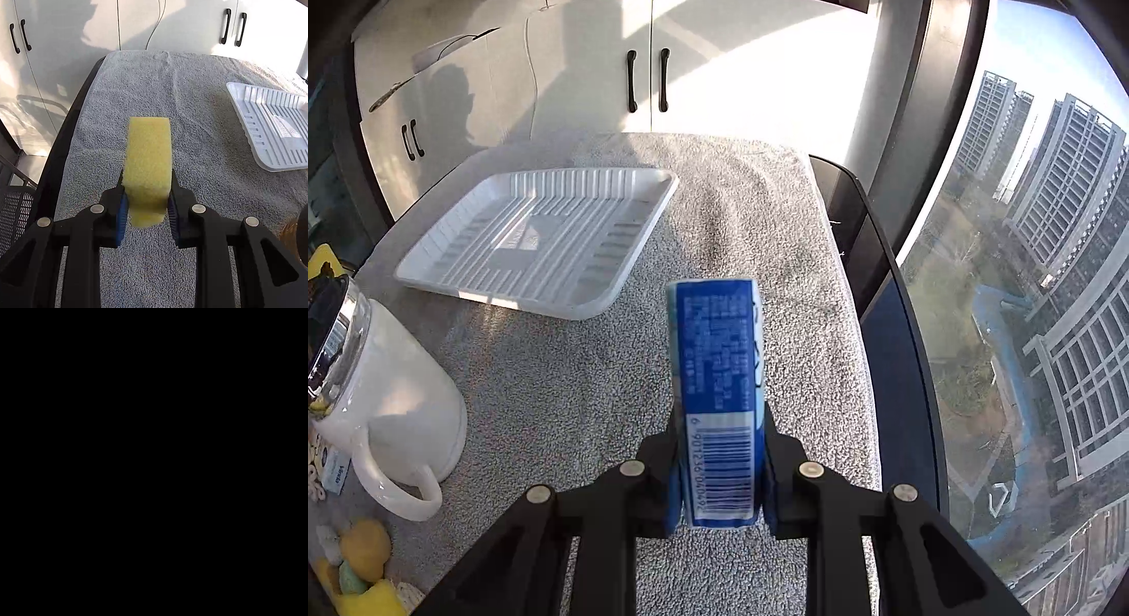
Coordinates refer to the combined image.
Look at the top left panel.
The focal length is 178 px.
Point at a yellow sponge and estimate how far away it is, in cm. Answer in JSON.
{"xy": [149, 159], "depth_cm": 9.9}
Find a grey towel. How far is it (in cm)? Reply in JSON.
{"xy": [194, 96], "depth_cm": 31.8}
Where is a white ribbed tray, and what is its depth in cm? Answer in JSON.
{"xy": [283, 125], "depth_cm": 26.9}
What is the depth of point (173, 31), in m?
0.499
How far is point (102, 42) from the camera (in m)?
0.525
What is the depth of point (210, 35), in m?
0.500
